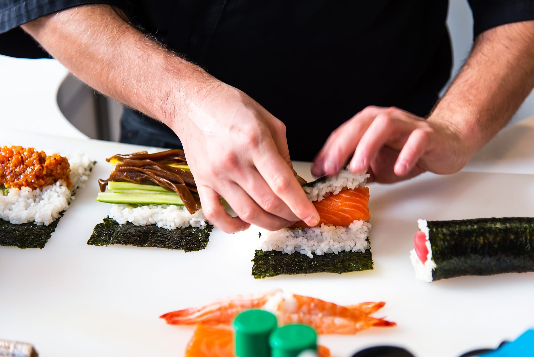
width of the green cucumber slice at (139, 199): 1.0 cm
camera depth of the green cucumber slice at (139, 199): 66.0 cm
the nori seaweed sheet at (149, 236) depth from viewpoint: 62.9 cm
